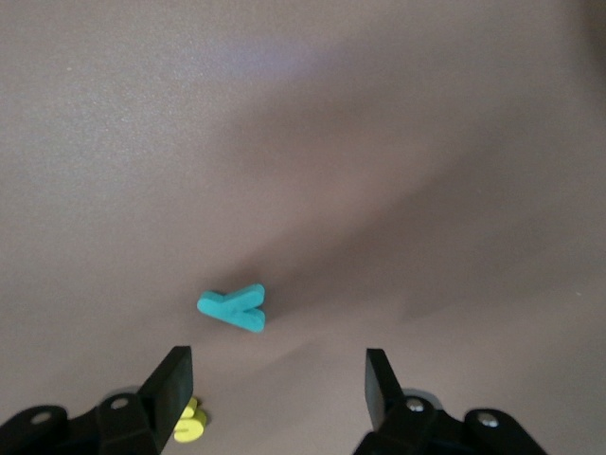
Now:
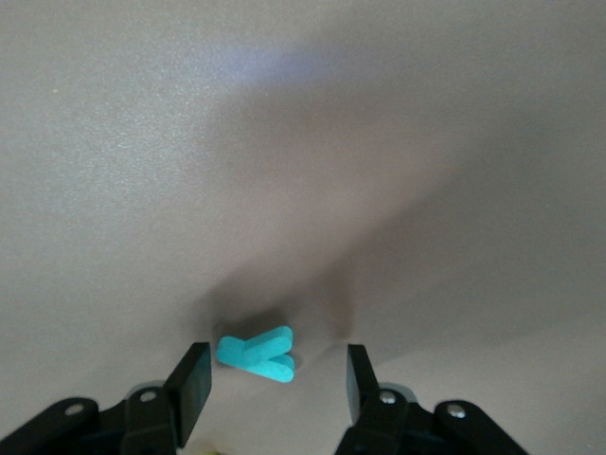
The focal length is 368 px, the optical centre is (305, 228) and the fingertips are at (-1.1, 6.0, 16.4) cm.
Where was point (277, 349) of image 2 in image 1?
[251, 303]
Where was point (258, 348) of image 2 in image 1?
[233, 301]
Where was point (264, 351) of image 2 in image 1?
[239, 304]
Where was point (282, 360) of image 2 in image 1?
[255, 312]
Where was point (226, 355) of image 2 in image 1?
[206, 307]
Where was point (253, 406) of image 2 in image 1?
[227, 354]
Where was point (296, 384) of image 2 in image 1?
[266, 334]
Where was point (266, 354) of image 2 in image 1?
[241, 307]
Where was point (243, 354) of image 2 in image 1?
[221, 306]
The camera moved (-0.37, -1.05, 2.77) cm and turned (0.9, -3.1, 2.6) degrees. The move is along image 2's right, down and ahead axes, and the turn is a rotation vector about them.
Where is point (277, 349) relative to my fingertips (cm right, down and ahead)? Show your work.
In image 1: (251, 303)
Lens distortion: small
Corrected for the turn = (251, 303) rotated by (-0.9, 3.1, -2.6) degrees = (275, 310)
Parallax in y = 310 - 349 = -39 px
Pixels from centre = 310 - 228 = 82 px
Depth = (focal length * move down - pixels from centre * move ahead) / parallax = (368 * (-1.05) - 82 * 2.77) / (-39) = (-386.4 - 227.14) / (-39) = -613.54 / (-39) = 15.7 cm
Right of the camera = (x - centre x) * depth / focal length = (277 - 305) * 15.7 / 368 = -1.2 cm
Down from the camera = (y - centre y) * depth / focal length = (349 - 228) * 15.7 / 368 = 5.2 cm
From the fingertips = (right, down, depth) - fingertips = (-1.2, 5.2, 15.7) - (-1.1, 6.0, 16.4) = (-0.1, -0.8, -0.7) cm
Between the fingers? yes
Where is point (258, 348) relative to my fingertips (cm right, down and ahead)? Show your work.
In image 1: (233, 301)
Lens distortion: small
Corrected for the turn = (233, 301) rotated by (-0.9, 3.1, -2.6) degrees = (257, 309)
Parallax in y = 309 - 348 = -39 px
Pixels from centre = 309 - 228 = 81 px
Depth = (focal length * move down - pixels from centre * move ahead) / parallax = (368 * (-1.05) - 81 * 2.77) / (-39) = (-386.4 - 224.37) / (-39) = -610.77 / (-39) = 15.7 cm
Right of the camera = (x - centre x) * depth / focal length = (258 - 305) * 15.7 / 368 = -2.0 cm
Down from the camera = (y - centre y) * depth / focal length = (348 - 228) * 15.7 / 368 = 5.1 cm
From the fingertips = (right, down, depth) - fingertips = (-2.0, 5.1, 15.7) - (-1.1, 6.0, 16.4) = (-0.9, -0.9, -0.7) cm
Between the fingers? yes
